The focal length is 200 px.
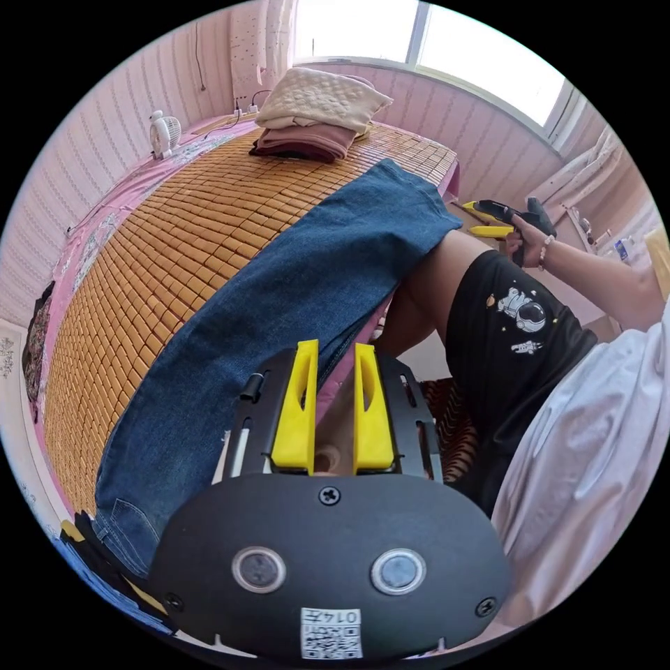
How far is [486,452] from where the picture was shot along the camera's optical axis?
18.4 cm

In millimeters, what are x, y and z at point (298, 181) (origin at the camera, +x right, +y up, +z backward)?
(-88, 361, -350)

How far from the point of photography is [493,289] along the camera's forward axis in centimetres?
21.1

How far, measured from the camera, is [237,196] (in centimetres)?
33.2

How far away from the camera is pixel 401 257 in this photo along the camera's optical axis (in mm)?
283

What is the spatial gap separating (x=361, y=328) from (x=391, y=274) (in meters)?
0.100

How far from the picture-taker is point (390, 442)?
0.217 feet

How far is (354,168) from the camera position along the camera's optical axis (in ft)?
1.244

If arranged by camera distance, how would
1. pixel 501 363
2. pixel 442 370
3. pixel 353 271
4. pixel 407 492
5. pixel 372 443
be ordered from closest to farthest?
pixel 407 492, pixel 372 443, pixel 501 363, pixel 353 271, pixel 442 370

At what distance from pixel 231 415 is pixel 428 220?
460 millimetres

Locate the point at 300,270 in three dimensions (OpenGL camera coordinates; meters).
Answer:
(-0.049, 0.095, -0.250)

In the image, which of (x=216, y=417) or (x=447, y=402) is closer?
(x=216, y=417)

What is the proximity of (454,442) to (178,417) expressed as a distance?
1.352 ft

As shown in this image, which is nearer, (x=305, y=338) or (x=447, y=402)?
(x=305, y=338)

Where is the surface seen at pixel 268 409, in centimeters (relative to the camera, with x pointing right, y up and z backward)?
(-2.9, -2.8, -7.6)

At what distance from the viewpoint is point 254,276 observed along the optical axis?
24.4cm

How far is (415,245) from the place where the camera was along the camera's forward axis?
281mm

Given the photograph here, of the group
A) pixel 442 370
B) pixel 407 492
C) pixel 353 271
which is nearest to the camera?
pixel 407 492

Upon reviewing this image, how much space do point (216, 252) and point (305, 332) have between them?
0.229 m

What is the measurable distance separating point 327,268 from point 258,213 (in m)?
0.206

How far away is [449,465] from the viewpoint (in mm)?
240

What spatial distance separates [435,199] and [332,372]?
446 mm

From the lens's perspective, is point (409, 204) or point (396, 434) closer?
point (396, 434)
